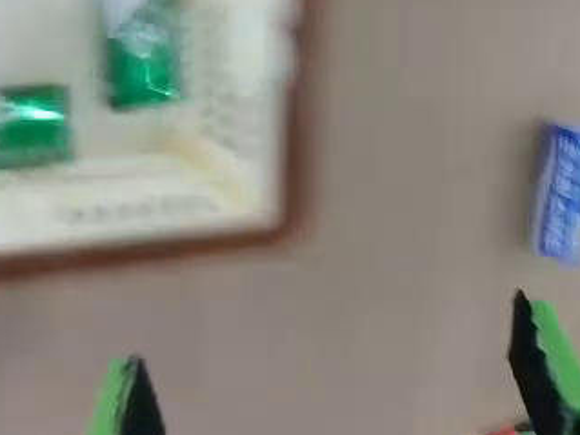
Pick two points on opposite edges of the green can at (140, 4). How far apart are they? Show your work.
Physical size ≈ 5.5 cm
Endpoints: (92, 7), (179, 2)
Size in pixels = sqrt((179 - 92)^2 + (7 - 2)^2) = 87 px
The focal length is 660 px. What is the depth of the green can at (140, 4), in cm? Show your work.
Distance from the camera = focal length * physical size / size in pixels = 660 * 5.5 / 87 = 41.7 cm
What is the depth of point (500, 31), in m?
0.559
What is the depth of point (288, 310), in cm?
52.8
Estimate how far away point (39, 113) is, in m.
0.381
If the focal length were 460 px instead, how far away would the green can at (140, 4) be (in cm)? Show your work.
Distance from the camera = focal length * physical size / size in pixels = 460 * 5.5 / 87 = 29.1 cm
